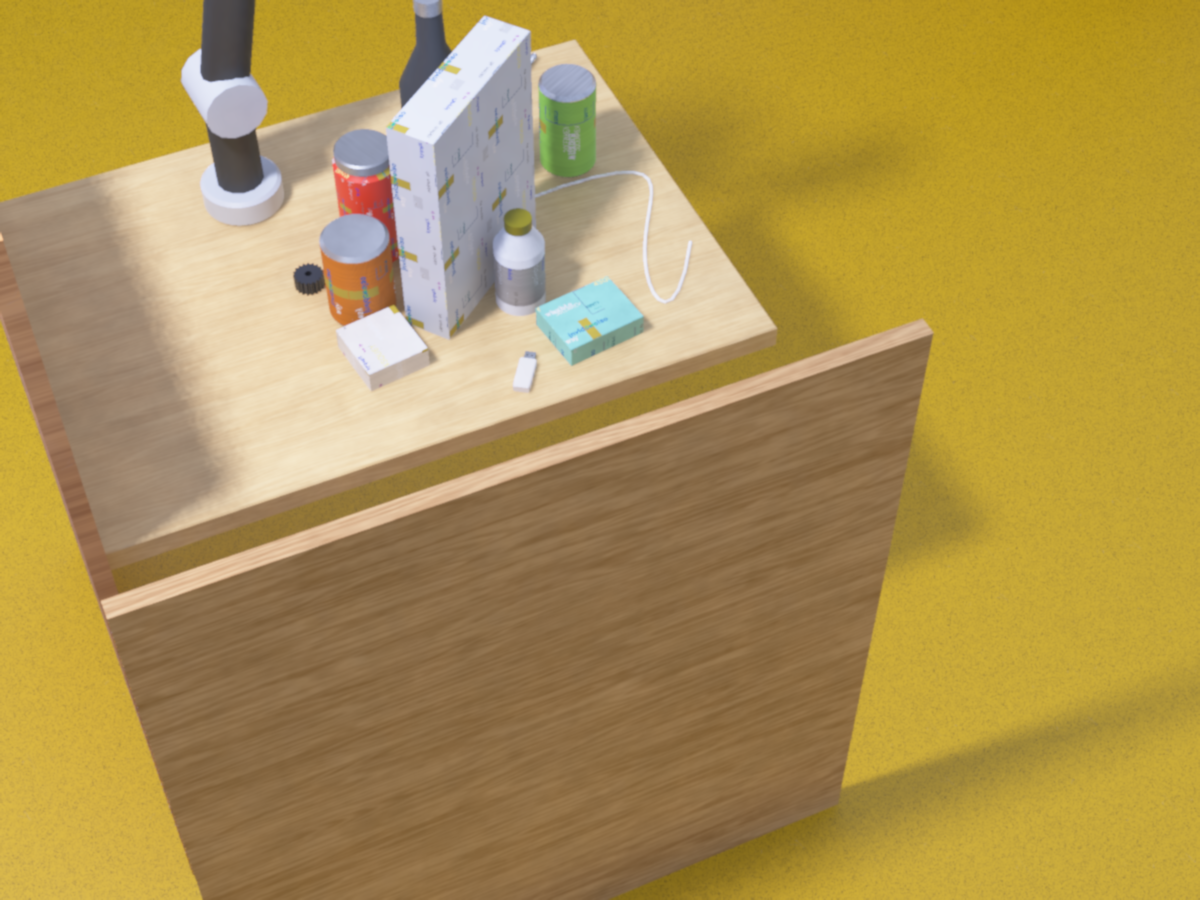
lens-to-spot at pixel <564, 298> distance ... 209 centimetres.
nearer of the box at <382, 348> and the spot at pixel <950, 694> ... The box at <382, 348>.
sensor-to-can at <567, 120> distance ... 218 centimetres.
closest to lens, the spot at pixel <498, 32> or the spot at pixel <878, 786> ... The spot at pixel <498, 32>.
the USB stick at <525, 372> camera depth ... 204 centimetres.
